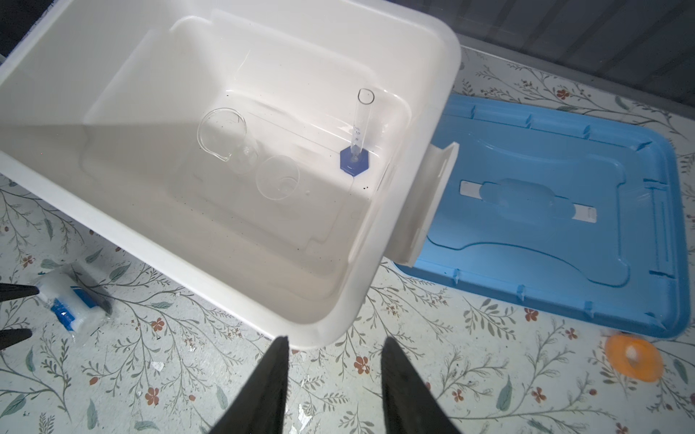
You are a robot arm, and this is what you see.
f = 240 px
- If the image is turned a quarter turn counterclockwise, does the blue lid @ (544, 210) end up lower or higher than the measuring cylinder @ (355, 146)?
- higher
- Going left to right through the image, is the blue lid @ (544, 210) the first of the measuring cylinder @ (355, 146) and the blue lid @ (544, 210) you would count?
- no
